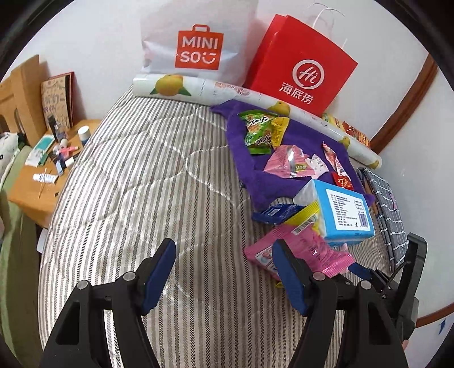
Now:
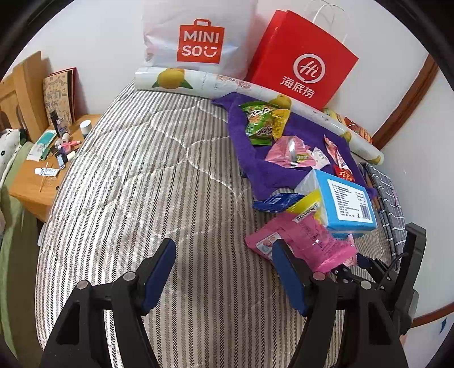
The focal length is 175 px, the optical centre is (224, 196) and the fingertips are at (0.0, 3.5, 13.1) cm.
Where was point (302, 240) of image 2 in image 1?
[300, 253]
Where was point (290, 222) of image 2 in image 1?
[289, 234]
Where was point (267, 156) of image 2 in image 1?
[266, 166]
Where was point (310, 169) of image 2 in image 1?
[309, 179]
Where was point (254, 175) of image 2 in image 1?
[253, 186]
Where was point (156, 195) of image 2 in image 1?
[156, 207]
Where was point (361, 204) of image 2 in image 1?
[359, 212]
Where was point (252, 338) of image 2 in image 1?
[252, 345]
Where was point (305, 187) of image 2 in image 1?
[303, 197]
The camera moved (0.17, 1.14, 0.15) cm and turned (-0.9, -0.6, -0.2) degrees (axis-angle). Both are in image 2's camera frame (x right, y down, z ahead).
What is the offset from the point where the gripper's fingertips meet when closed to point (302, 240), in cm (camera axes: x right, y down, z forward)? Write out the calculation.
In image 1: (300, 253)
Lens distortion: too large to triangulate
Depth ≈ 16.0 cm
Right of the camera ≈ 7.9 cm
Down from the camera ≈ 4.4 cm
From the fingertips = (right, down, depth) − fingertips = (7.9, 4.4, 16.0) − (0.0, 3.5, 13.1) = (7.9, 0.9, 2.9) cm
Is that point where the fingertips would close? no
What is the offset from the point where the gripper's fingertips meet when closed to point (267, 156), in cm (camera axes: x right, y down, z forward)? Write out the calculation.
In image 1: (266, 166)
Lens distortion: small
Without the rotation = (266, 166) rotated by (0.9, 0.6, 0.2) degrees = (268, 163)
Shift in y = 163 − 156 = 7 px, too small to triangulate
Depth ≈ 25.6 cm
Right of the camera ≈ 6.7 cm
Down from the camera ≈ -6.2 cm
From the fingertips = (right, down, depth) − fingertips = (6.7, -6.2, 25.6) − (0.0, 3.5, 13.1) = (6.7, -9.7, 12.5) cm
Is that point where the fingertips would close? no
